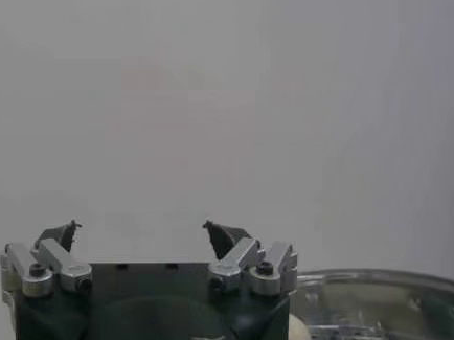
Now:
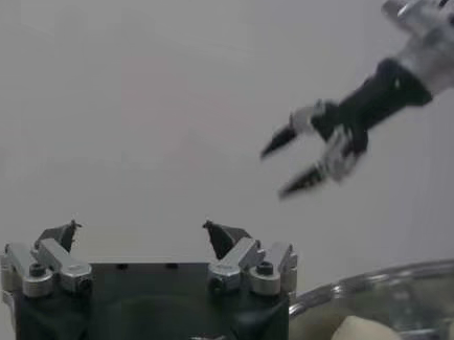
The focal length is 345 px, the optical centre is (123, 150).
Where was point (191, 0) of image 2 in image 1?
out of view
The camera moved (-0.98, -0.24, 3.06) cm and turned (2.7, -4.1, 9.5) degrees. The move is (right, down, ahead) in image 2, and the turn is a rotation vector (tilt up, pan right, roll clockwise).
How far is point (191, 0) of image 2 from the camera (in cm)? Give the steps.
Same point in image 1: out of view, so can't triangulate
Estimated depth ≈ 67.6 cm
